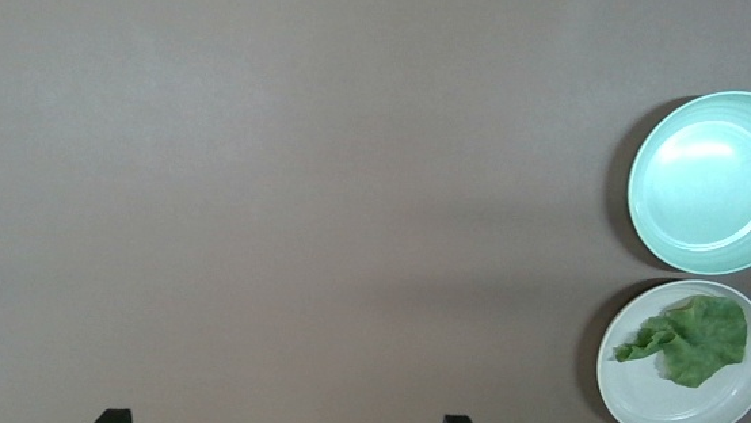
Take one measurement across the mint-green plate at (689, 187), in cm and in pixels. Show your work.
True span ≈ 18.6 cm
Edges: (689, 102), (689, 271)
Span in pixels = 271 - 102 = 169 px
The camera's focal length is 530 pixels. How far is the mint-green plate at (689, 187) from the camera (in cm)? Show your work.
Depth = focal length · true span / span in pixels = 530 · 18.6 / 169 = 58.3 cm
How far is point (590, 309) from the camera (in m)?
0.616
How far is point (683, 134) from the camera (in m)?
0.569
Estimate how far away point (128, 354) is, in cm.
63.9
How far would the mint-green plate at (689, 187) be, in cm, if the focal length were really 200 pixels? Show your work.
Depth = focal length · true span / span in pixels = 200 · 18.6 / 169 = 22.0 cm
